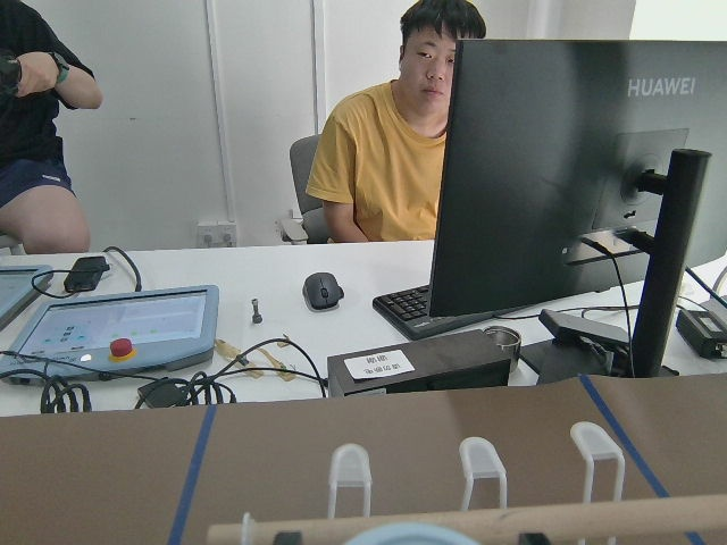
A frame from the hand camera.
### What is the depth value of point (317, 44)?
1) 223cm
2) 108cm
1) 223cm

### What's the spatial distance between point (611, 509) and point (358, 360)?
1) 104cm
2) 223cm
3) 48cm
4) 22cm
3) 48cm

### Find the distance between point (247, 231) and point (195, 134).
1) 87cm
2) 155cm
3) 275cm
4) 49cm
4) 49cm

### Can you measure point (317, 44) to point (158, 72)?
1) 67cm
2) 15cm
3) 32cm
1) 67cm

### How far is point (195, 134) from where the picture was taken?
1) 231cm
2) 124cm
1) 231cm

